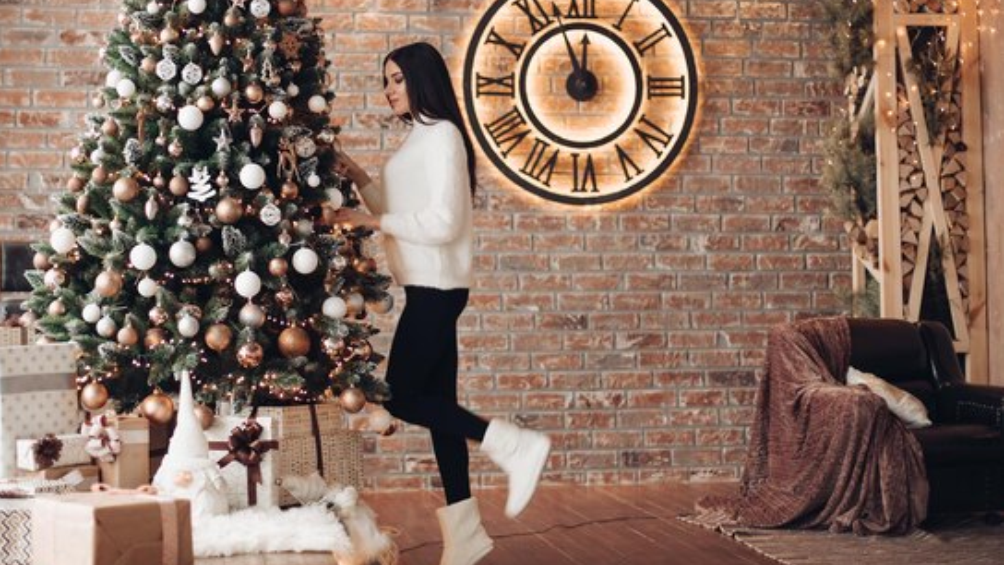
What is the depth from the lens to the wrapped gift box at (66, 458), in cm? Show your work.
Edge pixels: (16, 465), (91, 457)
Physical size across the line of sight ≈ 18.6 cm
Size in pixels = √((91 − 16)² + (465 − 457)²) = 75 px
Focal length ≈ 1320 px
Depth = focal length × physical size ÷ size in pixels = 1320 × 18.6 ÷ 75 = 327.4 cm
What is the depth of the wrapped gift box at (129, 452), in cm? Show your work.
Edge pixels: (124, 416), (124, 488)
Physical size across the line of sight ≈ 18.6 cm
Size in pixels = 488 − 416 = 72 px
Depth = focal length × physical size ÷ size in pixels = 1320 × 18.6 ÷ 72 = 341.0 cm
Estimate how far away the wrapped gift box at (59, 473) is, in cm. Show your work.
Edge pixels: (14, 477), (100, 476)
Physical size across the line of sight ≈ 21.0 cm
Size in pixels = √((100 − 14)² + (477 − 476)²) = 86 px
Depth = focal length × physical size ÷ size in pixels = 1320 × 21.0 ÷ 86 = 322.3 cm
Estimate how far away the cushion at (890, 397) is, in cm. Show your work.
Edge pixels: (848, 367), (931, 425)
Physical size across the line of sight ≈ 39.8 cm
Size in pixels = √((931 − 848)² + (425 − 367)²) = 101 px
Depth = focal length × physical size ÷ size in pixels = 1320 × 39.8 ÷ 101 = 520.2 cm
